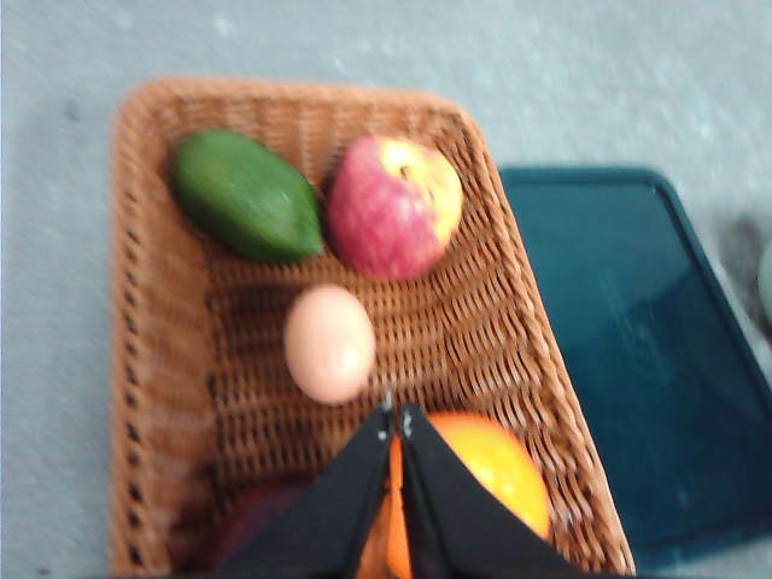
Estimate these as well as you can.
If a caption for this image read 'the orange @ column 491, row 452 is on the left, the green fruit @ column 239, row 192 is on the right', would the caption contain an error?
Yes
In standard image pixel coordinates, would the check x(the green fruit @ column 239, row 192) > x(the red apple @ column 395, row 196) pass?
No
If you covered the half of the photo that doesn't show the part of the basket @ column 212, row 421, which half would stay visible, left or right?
Left
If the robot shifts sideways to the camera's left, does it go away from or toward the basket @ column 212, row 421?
Toward
